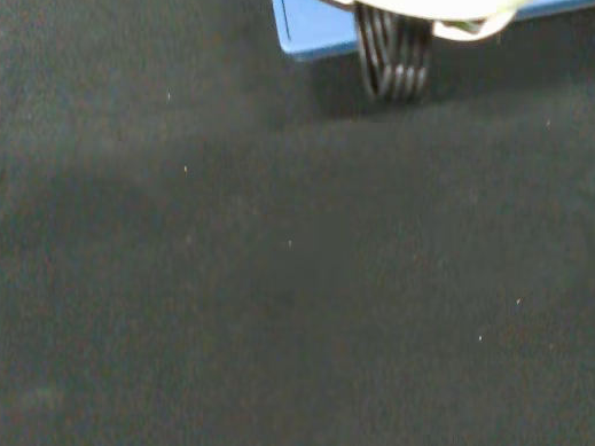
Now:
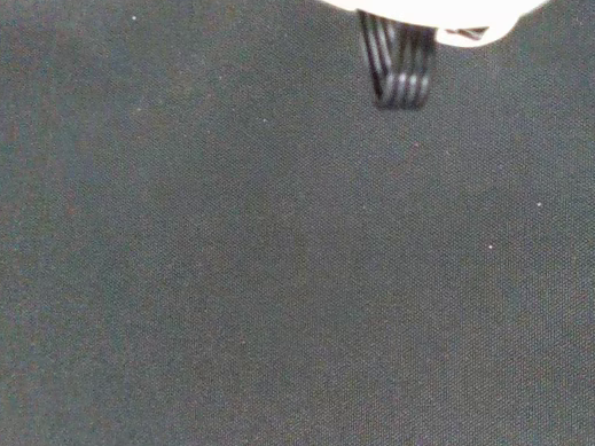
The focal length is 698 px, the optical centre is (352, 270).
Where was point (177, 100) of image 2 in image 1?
[219, 231]
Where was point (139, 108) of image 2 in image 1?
[189, 239]
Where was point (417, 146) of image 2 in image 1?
[415, 257]
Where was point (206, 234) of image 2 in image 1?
[244, 338]
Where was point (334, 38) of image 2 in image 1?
[343, 176]
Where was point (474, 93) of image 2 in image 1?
[458, 213]
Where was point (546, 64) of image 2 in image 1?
[515, 188]
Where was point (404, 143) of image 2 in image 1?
[403, 256]
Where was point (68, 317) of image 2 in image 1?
[129, 413]
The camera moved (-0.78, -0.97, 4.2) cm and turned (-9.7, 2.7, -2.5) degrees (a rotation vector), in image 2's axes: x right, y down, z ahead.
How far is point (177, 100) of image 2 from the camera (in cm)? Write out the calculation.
Match in image 1: (219, 231)
Lens distortion: small
With the camera's turn undone = (219, 231) rotated by (9.7, -2.7, 2.5) degrees = (185, 102)
Disparity in x = 185 - 177 = 8 px, too small to triangulate
Depth by eye ≈ 22.3 cm
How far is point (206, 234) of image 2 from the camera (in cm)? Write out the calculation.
Match in image 1: (244, 338)
Lens distortion: small
With the camera's turn undone = (244, 338) rotated by (9.7, -2.7, 2.5) degrees = (210, 214)
Disparity in y = 214 - 234 = -20 px
Pixels from centre = 214 - 270 = -56 px
Depth = (focal length × move down - pixels from centre × move ahead) / disparity = (698 × (-0.97) - (-56) × 4.2) / (-20) = (-677.06 - (-235.2)) / (-20) = -441.86 / (-20) = 22.1 cm
